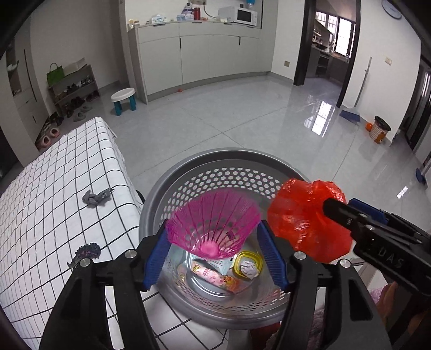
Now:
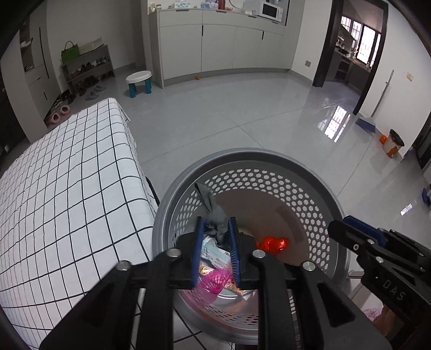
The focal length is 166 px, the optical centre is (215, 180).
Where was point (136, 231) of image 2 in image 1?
[126, 231]
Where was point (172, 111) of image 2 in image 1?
[158, 125]
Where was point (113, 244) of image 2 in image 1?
[107, 245]
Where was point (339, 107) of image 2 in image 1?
[323, 102]
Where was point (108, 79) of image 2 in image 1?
[93, 99]
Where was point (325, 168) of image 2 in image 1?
[312, 163]
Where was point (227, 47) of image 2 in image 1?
[206, 57]
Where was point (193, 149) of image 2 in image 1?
[180, 160]
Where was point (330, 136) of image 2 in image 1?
[318, 132]
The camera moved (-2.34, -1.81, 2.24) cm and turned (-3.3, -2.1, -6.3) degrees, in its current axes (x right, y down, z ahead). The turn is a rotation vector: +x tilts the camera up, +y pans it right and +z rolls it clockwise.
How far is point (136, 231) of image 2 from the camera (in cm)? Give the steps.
Match in image 1: (126, 231)
Lens distortion: too large to triangulate
Depth ≈ 18.4 cm
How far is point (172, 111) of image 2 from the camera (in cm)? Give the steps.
Match in image 1: (158, 125)
Lens distortion: too large to triangulate
Depth ≈ 115.1 cm
